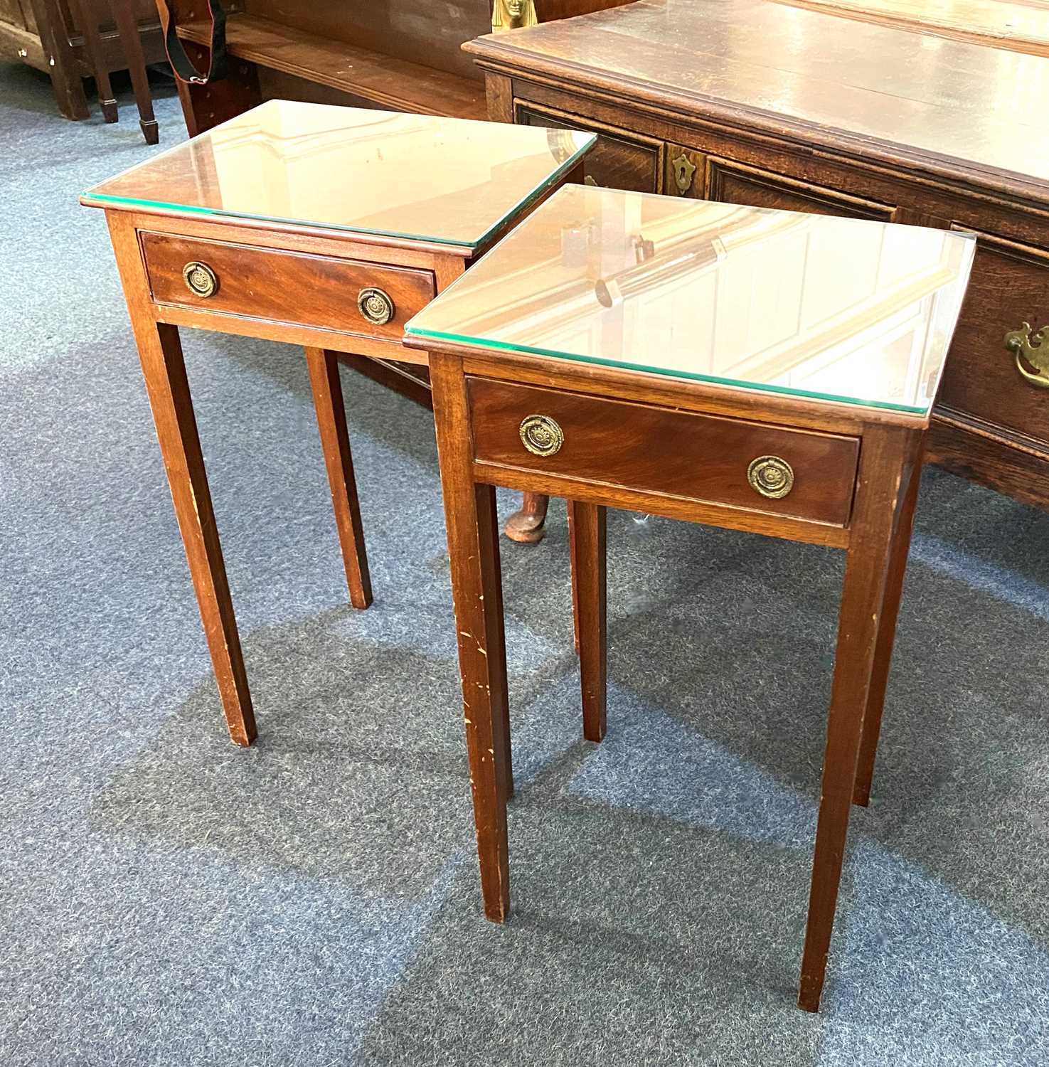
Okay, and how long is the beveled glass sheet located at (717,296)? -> 0.5 meters
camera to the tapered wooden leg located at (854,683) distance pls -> 1.7 meters
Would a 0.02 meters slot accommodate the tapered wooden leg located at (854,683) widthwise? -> no
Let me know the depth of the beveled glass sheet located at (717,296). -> 1.7 meters
